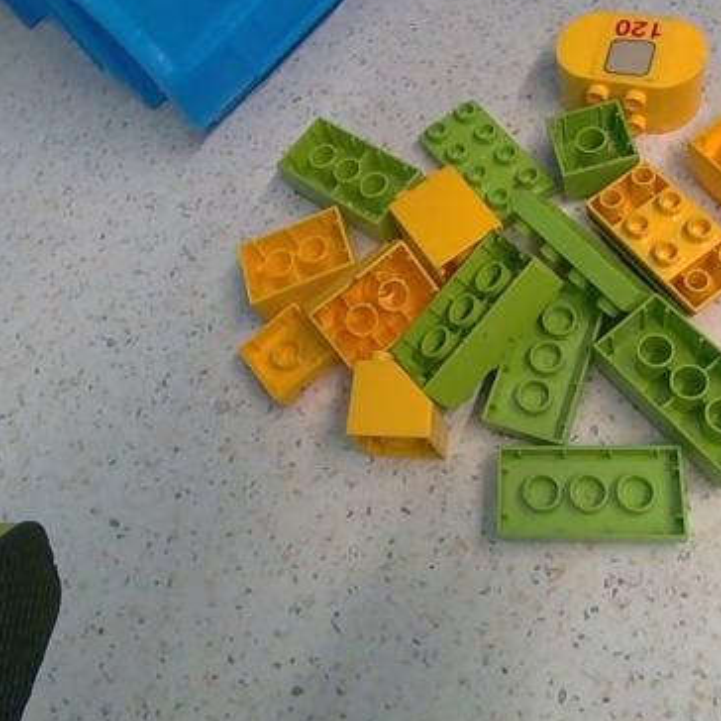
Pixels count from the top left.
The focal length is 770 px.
How far across, left or right, is the rounded orange plastic brick at column 632, row 86 from the jaws?

8.6 cm right.

Is the rounded orange plastic brick at column 632, row 86 still farther away than 60 cm along the line the tool tip is pointing? Answer yes or no.

No.

